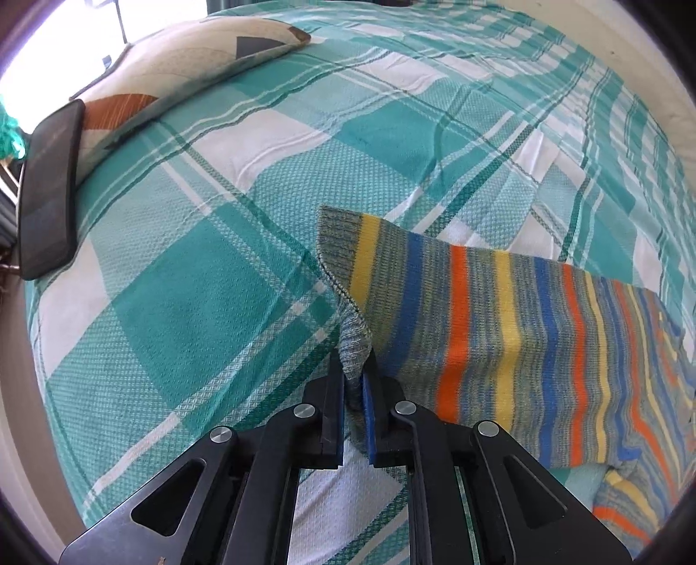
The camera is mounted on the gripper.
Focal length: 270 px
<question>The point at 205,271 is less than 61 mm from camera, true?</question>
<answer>no</answer>
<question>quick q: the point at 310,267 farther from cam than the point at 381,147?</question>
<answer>no</answer>
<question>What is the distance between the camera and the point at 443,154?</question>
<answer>153 mm</answer>
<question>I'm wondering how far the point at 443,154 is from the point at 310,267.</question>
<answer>117 mm</answer>
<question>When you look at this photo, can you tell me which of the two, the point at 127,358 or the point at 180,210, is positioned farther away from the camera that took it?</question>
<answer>the point at 180,210</answer>
